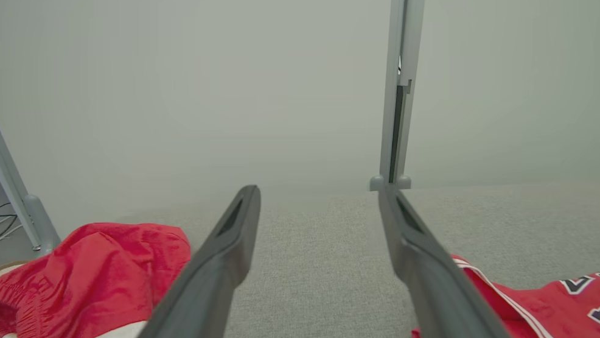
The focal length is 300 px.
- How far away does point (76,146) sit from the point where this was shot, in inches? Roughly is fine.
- Estimated at 31 in.
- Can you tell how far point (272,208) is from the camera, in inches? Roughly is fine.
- 19 in, roughly.
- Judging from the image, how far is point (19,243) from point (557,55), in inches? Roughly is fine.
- The distance is about 69 in.
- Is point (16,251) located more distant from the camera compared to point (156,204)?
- Yes
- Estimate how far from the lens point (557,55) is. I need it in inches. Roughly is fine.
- Point (557,55) sits about 26 in away.
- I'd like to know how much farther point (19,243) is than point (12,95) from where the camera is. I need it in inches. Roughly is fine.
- About 14 in further away.
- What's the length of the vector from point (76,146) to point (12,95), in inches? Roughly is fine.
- About 7 in apart.
